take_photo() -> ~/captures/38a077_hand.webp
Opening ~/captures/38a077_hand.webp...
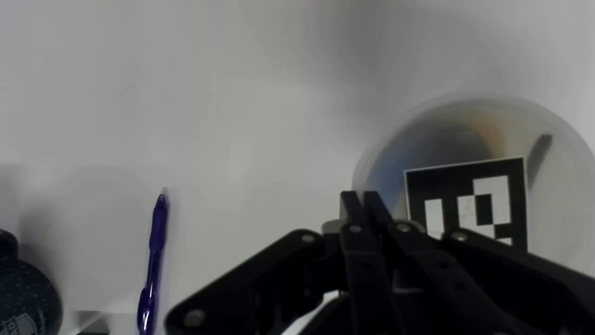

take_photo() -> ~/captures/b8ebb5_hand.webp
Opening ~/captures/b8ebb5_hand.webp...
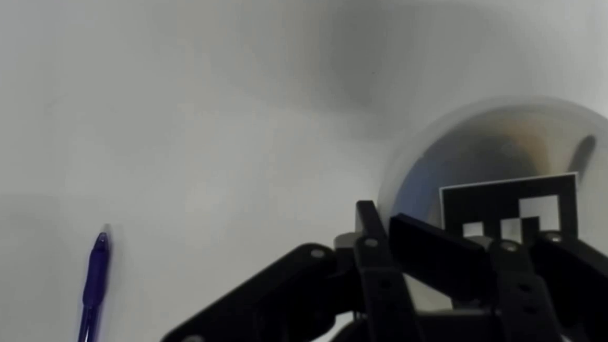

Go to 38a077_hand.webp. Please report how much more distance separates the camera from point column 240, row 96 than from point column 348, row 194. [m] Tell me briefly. Around 0.094 metres deeper.
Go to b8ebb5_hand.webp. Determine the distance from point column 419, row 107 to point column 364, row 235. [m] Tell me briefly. 0.126 metres
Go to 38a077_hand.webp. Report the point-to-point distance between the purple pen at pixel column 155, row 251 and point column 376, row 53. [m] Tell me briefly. I'd say 0.229 metres.
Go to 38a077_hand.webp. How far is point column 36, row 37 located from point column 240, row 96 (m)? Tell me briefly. roughly 0.174 metres
